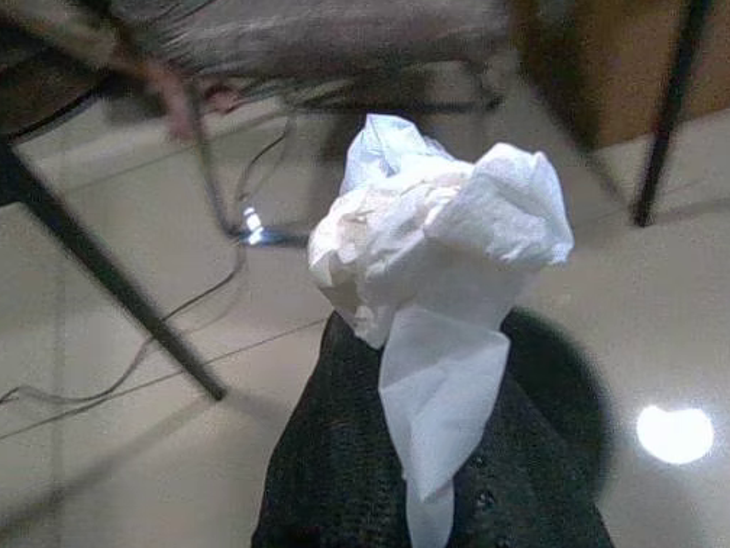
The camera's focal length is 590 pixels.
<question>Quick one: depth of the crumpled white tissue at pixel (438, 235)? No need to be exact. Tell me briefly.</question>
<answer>The crumpled white tissue at pixel (438, 235) sits about 0.06m away.</answer>
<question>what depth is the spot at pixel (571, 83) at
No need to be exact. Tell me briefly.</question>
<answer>Somewhere near 0.98m.</answer>
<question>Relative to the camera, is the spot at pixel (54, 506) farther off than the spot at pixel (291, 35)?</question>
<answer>yes</answer>
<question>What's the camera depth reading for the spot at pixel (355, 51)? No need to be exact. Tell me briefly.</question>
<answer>About 0.65m.</answer>
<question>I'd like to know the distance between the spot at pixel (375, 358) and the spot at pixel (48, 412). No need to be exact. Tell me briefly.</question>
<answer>Around 0.97m, point to point.</answer>
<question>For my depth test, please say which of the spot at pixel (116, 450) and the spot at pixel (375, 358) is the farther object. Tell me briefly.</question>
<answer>The spot at pixel (116, 450) is further away.</answer>
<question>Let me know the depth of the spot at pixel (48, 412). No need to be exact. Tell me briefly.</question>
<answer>That's 0.89m.</answer>
